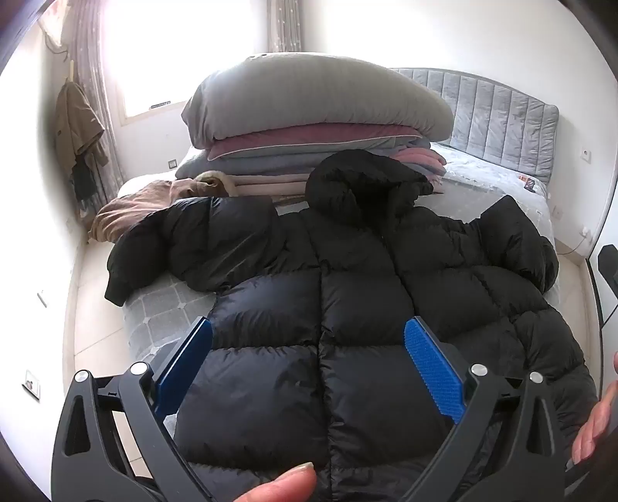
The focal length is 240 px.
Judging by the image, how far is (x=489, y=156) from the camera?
4.017 feet

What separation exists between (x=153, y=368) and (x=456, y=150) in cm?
194.3

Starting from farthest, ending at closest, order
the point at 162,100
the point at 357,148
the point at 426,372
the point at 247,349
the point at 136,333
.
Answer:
the point at 162,100 > the point at 357,148 > the point at 136,333 > the point at 247,349 > the point at 426,372

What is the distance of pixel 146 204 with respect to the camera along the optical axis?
609 mm

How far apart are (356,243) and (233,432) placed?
0.356 metres

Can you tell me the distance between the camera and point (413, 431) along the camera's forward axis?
15.6cm

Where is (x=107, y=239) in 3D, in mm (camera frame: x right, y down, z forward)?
(-603, -34, 530)

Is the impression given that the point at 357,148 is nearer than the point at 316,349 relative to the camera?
No

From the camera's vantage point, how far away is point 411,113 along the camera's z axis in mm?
626

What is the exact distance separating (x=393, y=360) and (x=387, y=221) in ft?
1.106

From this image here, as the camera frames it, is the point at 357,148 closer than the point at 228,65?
No

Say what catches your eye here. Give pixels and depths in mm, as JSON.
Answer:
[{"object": "black puffer jacket", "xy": [347, 294], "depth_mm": 305}, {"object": "brown garment", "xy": [143, 205], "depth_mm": 604}]

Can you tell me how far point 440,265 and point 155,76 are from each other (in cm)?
265.6

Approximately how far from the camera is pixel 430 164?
0.722m

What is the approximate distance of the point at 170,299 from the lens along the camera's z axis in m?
0.383

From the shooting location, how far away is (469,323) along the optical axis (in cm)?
26.7

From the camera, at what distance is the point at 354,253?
402mm

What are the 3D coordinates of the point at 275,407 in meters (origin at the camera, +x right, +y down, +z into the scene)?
(-0.028, 0.138, 0.176)
